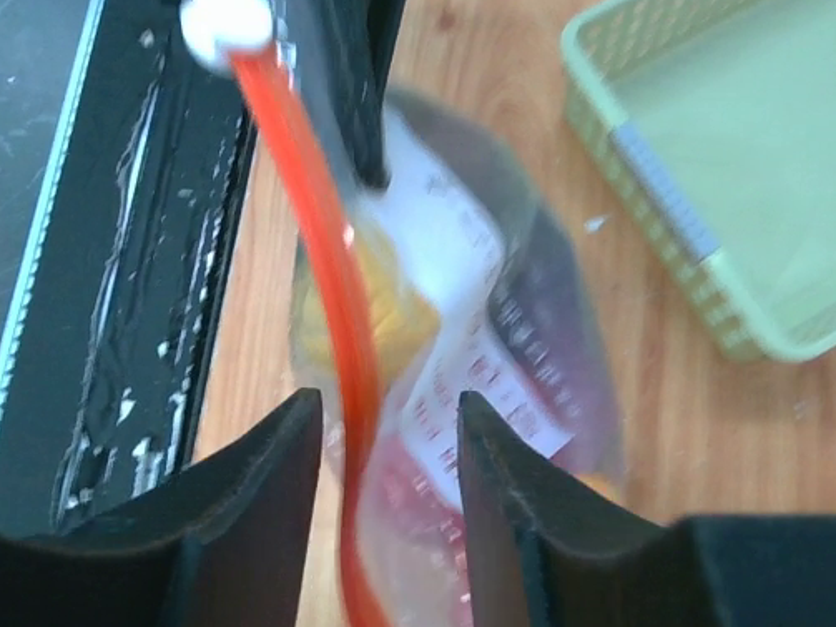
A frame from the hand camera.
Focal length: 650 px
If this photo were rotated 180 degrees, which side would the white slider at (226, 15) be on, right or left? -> Right
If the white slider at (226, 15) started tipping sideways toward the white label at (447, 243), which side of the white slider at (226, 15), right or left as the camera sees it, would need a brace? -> Right
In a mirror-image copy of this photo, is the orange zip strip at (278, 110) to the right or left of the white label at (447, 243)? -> Right
